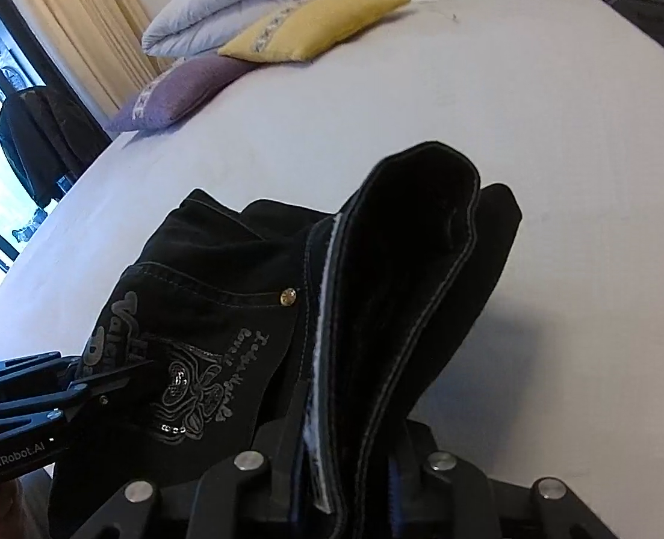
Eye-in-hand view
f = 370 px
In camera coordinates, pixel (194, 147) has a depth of 66.7 centimetres.
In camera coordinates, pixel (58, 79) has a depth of 149.0 centimetres.
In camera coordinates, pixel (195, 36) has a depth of 131.3 centimetres.
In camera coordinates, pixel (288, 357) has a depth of 17.3 centimetres.
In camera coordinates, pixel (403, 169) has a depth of 11.2 centimetres.
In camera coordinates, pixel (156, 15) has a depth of 184.4 centimetres.
